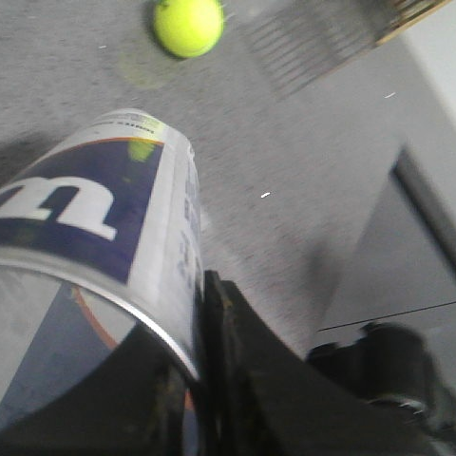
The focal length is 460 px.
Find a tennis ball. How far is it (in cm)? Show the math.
Position in the image: (187, 24)
Opposite edges: (155, 28), (222, 28)
Size in the image = 222 - 155 = 67 px
True size ≈ 6.5 cm
Distance = focal length × true size / size in the image = 460 × 6.5 / 67 = 44.6 cm
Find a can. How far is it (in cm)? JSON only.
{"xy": [92, 230], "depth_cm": 9.3}
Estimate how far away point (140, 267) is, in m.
0.091
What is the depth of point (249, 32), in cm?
60.3
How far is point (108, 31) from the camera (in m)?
0.412
